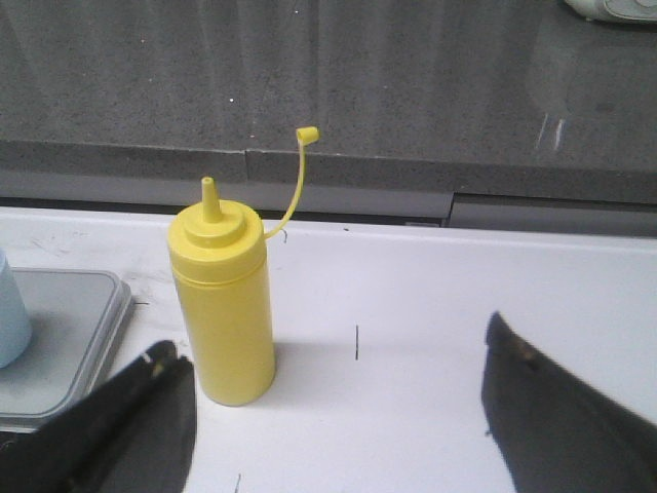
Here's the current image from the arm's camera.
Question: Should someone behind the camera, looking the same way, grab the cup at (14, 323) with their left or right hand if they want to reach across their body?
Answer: Right.

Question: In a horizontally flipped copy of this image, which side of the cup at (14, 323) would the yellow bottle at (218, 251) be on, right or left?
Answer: Left.

